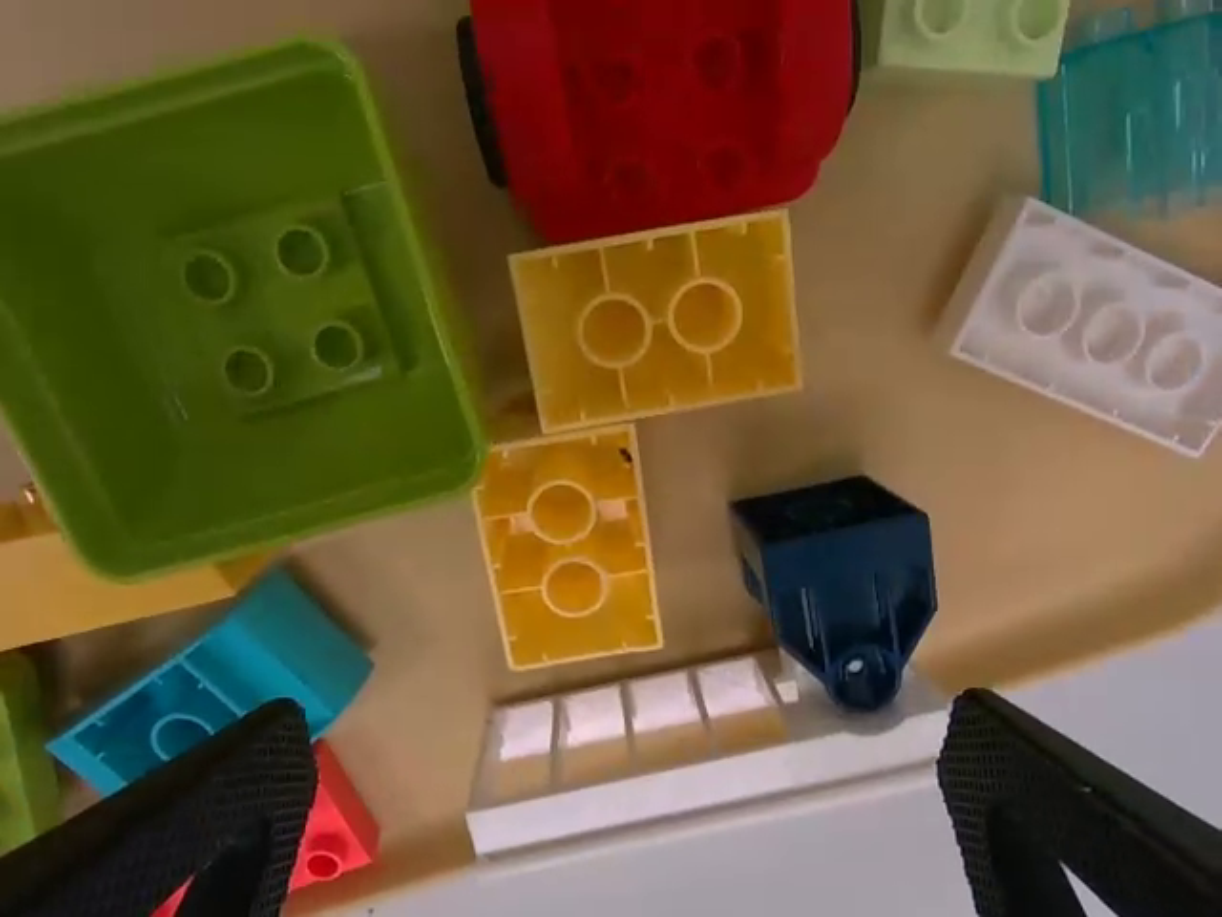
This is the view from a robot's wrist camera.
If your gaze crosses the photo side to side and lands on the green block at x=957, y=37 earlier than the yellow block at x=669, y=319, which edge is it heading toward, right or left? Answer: Left.
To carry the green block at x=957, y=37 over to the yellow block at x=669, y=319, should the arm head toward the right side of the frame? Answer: No.
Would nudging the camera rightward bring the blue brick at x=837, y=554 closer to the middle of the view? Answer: Yes.
